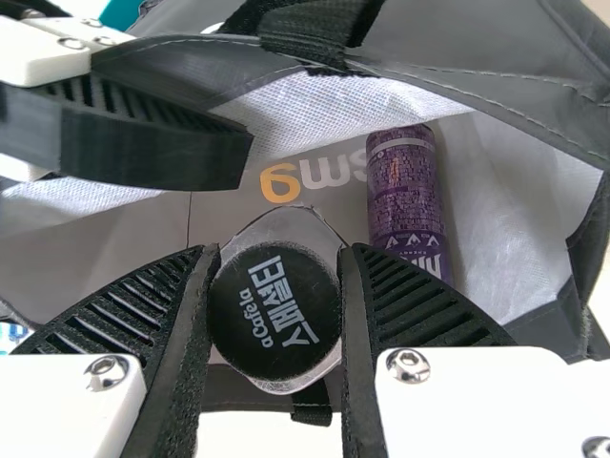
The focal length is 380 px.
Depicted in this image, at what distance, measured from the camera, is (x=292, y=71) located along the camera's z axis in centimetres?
13.6

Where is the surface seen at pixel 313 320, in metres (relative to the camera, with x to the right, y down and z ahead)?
(0.002, 0.025, 0.102)

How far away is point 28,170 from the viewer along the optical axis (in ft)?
0.378

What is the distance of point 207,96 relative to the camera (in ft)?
0.455

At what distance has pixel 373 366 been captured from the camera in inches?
2.75

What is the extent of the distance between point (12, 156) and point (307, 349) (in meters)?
0.105

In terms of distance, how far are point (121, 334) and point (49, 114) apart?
0.069m

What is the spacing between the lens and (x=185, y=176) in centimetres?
12.7

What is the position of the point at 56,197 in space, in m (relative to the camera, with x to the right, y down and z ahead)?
(-0.101, -0.012, 0.150)

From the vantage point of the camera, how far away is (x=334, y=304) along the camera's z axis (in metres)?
0.102

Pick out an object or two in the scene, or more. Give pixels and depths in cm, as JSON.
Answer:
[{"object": "purple can", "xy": [404, 197], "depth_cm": 29.9}, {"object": "bottle", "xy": [274, 313], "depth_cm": 10.2}]

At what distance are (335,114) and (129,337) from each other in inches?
4.21

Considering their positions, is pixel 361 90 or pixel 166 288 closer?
pixel 166 288

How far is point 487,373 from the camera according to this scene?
2.45 inches

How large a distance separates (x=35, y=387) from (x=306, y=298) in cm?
6.1

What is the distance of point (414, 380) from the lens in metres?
0.063

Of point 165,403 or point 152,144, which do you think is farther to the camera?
point 152,144

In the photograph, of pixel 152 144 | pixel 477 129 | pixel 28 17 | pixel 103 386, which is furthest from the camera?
pixel 477 129
